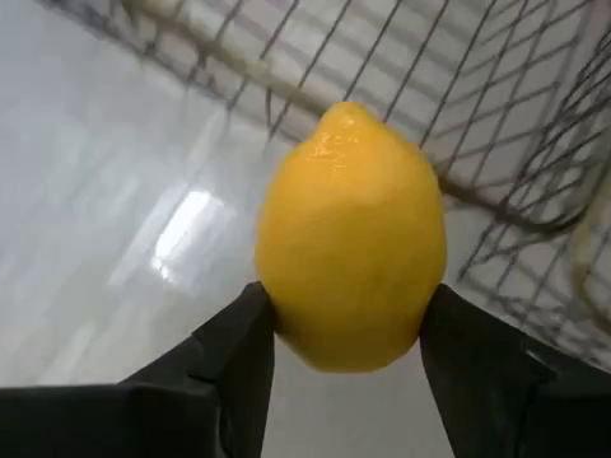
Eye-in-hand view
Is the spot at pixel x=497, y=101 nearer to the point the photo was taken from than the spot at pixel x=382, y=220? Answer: no
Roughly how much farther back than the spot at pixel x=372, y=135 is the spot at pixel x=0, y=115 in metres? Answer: about 0.130 meters
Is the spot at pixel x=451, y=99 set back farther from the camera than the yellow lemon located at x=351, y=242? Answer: yes
